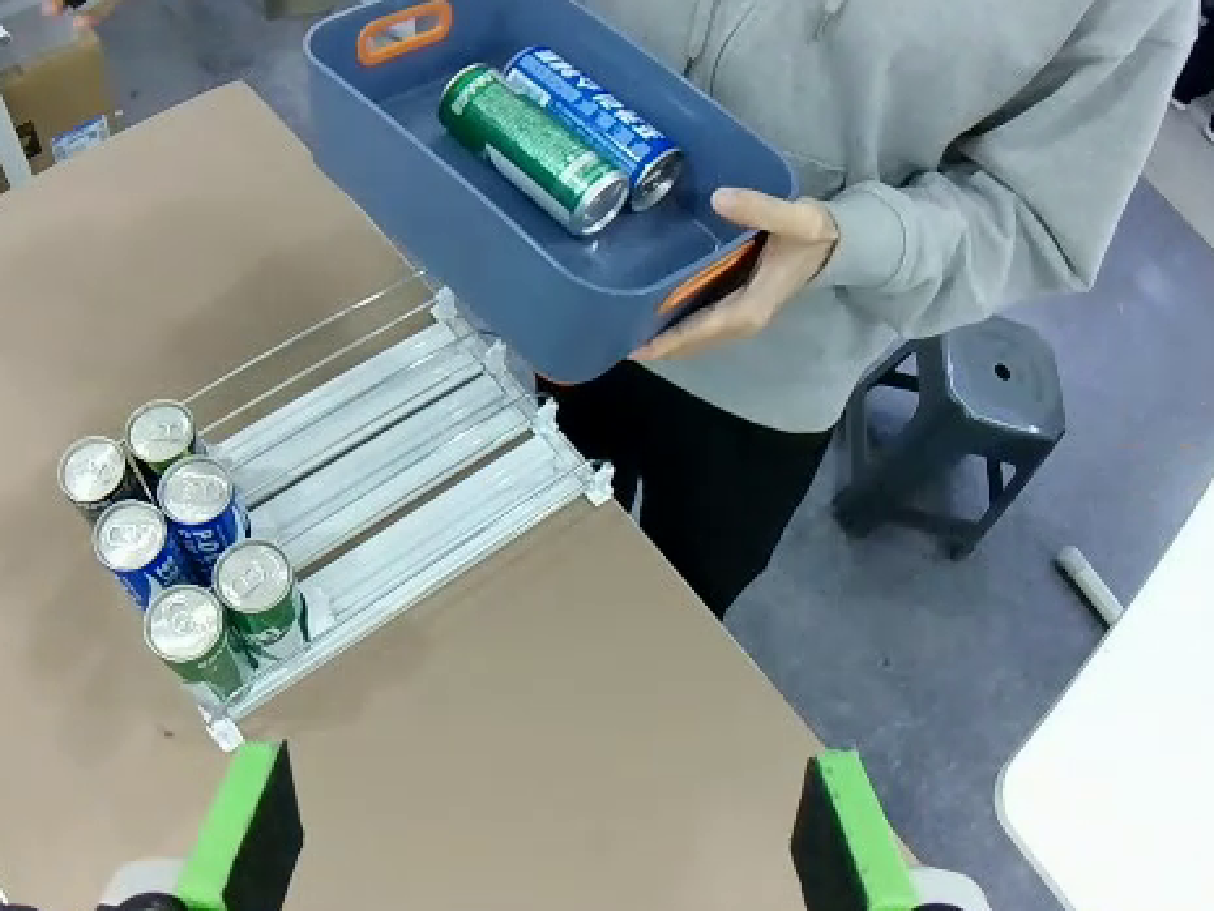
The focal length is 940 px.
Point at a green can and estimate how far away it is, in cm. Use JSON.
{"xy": [541, 157], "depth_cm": 56.2}
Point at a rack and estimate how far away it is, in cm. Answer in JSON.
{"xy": [408, 460], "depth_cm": 78.2}
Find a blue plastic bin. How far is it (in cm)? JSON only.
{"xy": [570, 301], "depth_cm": 48.6}
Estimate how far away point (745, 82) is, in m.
0.594
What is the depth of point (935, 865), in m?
1.575
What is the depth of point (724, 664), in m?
0.737
